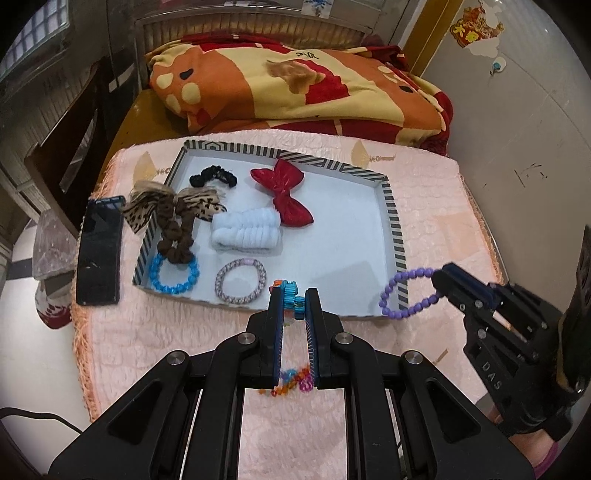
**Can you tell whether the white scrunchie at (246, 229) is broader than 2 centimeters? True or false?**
True.

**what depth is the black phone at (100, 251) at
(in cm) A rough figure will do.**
22

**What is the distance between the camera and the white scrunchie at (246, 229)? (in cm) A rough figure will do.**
25

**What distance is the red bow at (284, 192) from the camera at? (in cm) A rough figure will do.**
30

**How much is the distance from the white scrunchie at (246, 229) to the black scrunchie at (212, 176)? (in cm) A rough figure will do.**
10

